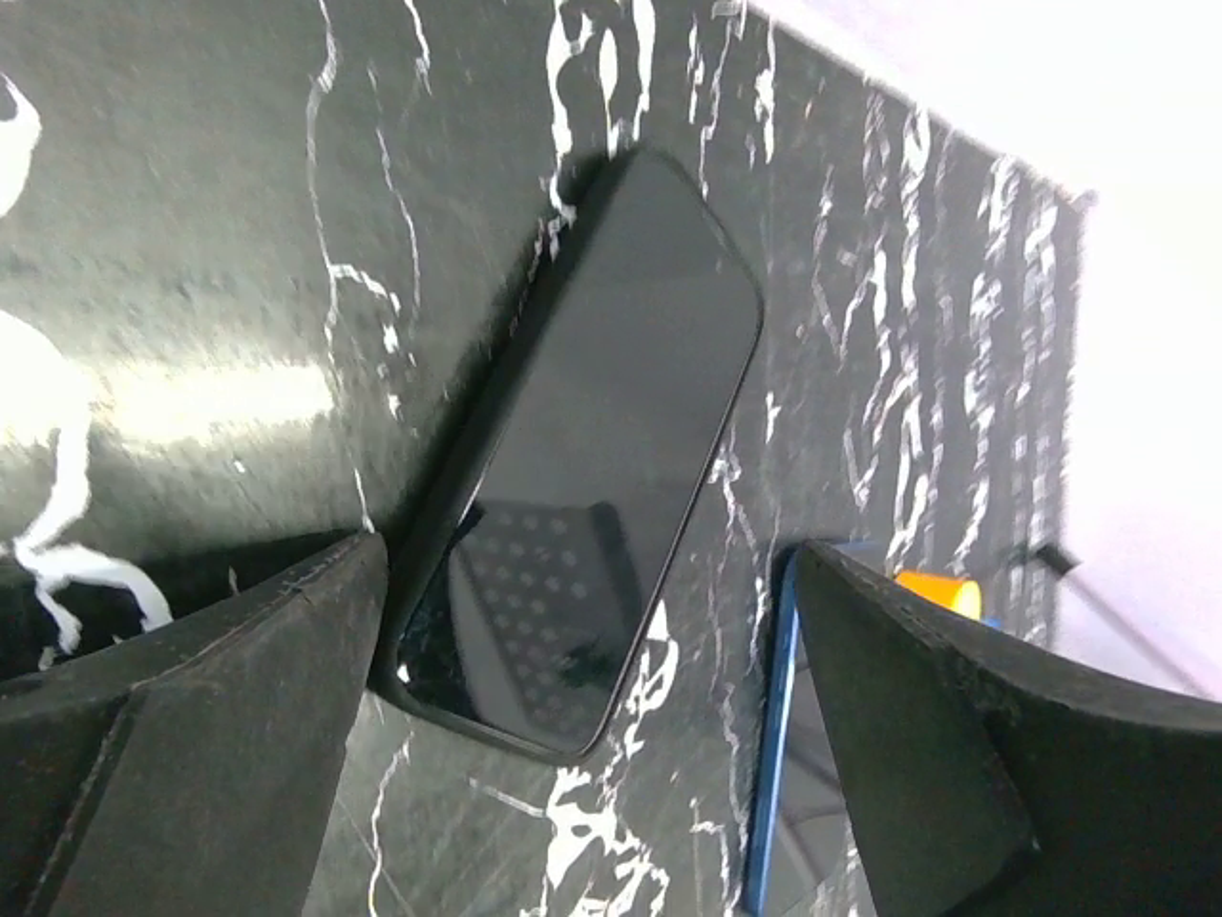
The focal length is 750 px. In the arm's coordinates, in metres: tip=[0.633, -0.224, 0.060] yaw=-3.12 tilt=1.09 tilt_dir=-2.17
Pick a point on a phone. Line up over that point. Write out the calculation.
Phone: at (527, 572)
Going straight down, the gripper lands at: (502, 541)
Gap right in the image ≈ 0.008 m
Gap up in the image ≈ -0.008 m
Image right, in the arm's axes = (cos(yaw), sin(yaw)) = (cos(-3.12), sin(-3.12)) = (-1.000, -0.022)
Image up, in the arm's axes = (-sin(yaw), cos(yaw)) = (0.022, -1.000)
Move = gap right × image right + gap up × image up = 0.008 × (-1.000, -0.022) + (-0.008) × (0.022, -1.000) = (-0.008, 0.008) m
New position = tip + move = (0.633, -0.224) + (-0.008, 0.008) = (0.625, -0.216) m
Distance to move = √((-0.008)² + 0.008²) = 0.011 m
Lined up already (within 0.02 m)? 0.011 < 0.02, so yes
